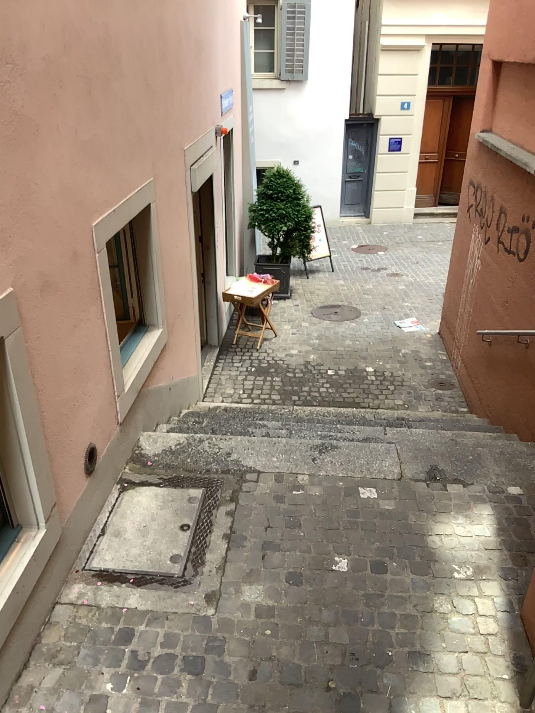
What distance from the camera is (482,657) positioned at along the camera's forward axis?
249 cm

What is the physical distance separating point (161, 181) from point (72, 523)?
2484mm

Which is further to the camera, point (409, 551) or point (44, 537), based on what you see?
point (409, 551)

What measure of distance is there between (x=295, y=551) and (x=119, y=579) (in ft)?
2.90

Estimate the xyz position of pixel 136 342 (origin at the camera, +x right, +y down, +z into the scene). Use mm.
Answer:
(-864, -41, 3953)

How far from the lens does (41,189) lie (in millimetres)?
2424

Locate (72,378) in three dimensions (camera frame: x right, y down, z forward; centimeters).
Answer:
(-93, 14, 285)

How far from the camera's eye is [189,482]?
3598 mm

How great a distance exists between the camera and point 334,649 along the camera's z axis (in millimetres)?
2539

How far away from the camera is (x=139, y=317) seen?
4.06 m

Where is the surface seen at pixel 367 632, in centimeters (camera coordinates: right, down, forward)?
(45, 125, 262)

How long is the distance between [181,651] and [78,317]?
1578mm

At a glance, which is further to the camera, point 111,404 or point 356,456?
point 356,456

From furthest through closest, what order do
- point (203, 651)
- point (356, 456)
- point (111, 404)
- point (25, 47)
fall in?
point (356, 456) → point (111, 404) → point (203, 651) → point (25, 47)

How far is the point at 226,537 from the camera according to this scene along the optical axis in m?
3.17

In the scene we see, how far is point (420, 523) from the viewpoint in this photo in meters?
3.25

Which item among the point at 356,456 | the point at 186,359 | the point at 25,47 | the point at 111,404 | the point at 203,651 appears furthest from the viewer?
the point at 186,359

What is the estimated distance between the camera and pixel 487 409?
4.25 meters

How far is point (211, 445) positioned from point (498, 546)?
6.03 ft

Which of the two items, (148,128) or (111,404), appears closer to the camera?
(111,404)

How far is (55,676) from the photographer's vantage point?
2.40 m

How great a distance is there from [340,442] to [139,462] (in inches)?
52.1

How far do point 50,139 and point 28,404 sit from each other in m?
1.11
